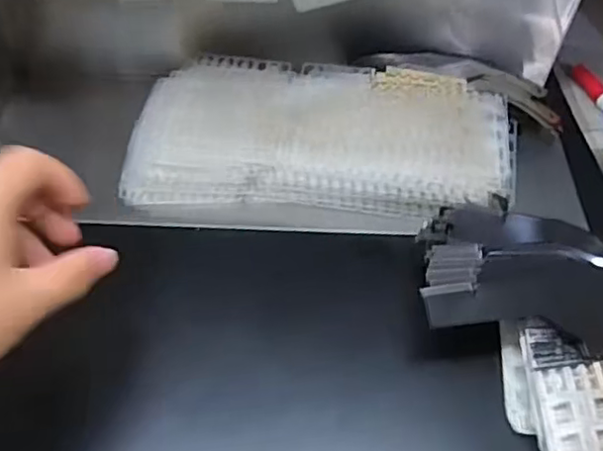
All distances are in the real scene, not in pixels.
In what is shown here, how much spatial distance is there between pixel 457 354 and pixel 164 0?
13.80 inches

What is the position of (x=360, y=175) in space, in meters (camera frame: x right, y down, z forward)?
(0.042, -0.036, 0.433)

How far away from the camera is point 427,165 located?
0.432 meters

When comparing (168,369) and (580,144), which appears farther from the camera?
(580,144)

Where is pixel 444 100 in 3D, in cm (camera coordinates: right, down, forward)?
(10.7, -9.4, 45.8)

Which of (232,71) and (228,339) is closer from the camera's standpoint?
(228,339)

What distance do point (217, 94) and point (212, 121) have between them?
0.027 m

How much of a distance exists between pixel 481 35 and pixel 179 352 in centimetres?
36.1

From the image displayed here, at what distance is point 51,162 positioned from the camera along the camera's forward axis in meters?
0.310

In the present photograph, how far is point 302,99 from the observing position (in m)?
0.467

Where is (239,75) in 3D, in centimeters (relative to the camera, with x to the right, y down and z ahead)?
(-5.0, -11.9, 48.4)

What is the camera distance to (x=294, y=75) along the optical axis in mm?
479

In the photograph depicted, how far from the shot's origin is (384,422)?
36.4 centimetres

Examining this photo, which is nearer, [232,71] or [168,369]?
[168,369]

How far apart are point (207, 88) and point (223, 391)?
0.234m

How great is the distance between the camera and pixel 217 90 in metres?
0.476

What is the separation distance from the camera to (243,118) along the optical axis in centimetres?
46.1

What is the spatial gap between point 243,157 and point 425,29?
0.670 ft

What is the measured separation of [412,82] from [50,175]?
28.0 cm

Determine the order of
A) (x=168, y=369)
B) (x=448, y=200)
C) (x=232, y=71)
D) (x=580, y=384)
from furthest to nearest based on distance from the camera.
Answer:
1. (x=232, y=71)
2. (x=448, y=200)
3. (x=168, y=369)
4. (x=580, y=384)

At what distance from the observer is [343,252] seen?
1.415 ft

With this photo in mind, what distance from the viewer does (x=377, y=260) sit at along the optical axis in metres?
0.426

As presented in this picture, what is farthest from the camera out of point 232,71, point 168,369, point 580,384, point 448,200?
point 232,71
